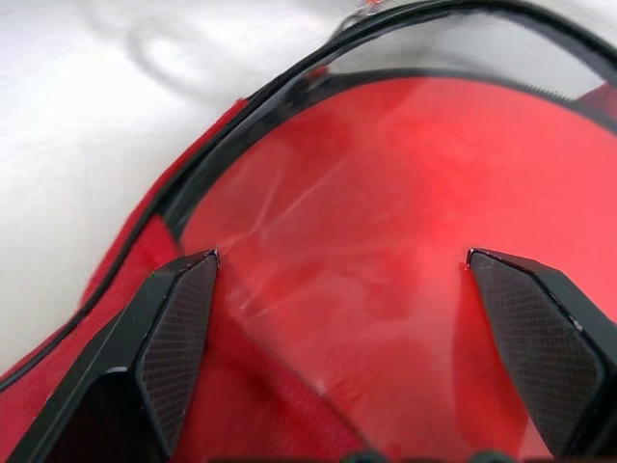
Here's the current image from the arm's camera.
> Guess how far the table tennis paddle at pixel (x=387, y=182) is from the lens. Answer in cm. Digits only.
11.5
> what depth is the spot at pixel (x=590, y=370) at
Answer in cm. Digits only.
6.0
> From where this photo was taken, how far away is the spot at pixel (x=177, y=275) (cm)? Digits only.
7.7
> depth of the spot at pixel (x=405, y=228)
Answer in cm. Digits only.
11.0
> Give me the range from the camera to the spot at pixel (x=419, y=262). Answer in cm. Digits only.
10.6
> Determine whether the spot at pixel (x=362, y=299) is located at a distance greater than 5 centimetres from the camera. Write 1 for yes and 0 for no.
1
